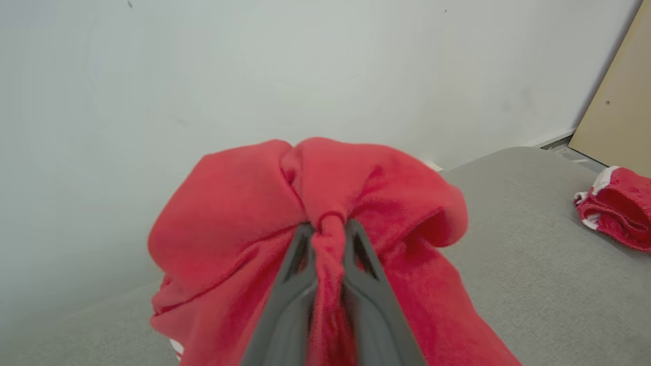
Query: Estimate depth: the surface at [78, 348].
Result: The depth is 314 millimeters.
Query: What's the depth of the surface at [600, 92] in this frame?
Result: 1232 millimeters.
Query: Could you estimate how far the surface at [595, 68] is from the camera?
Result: Close to 1132 millimeters.
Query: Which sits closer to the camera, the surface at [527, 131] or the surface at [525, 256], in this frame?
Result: It looks like the surface at [525, 256] is nearer.
